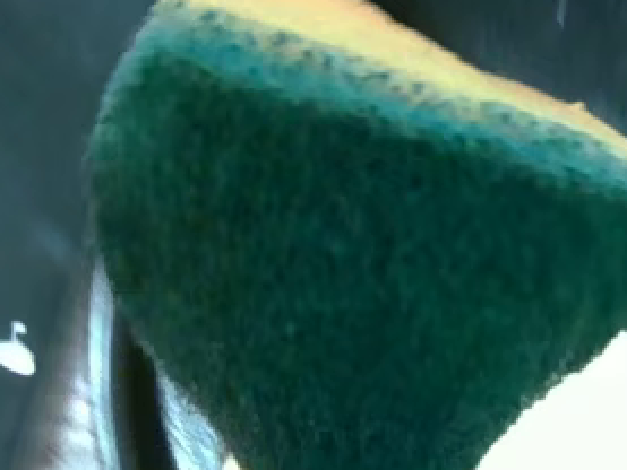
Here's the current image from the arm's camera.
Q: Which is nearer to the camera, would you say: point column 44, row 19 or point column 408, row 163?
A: point column 408, row 163
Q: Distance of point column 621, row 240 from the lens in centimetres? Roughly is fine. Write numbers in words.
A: seven centimetres
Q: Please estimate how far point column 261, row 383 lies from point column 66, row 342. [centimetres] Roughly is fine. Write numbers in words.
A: sixteen centimetres
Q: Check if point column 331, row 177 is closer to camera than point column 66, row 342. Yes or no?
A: yes
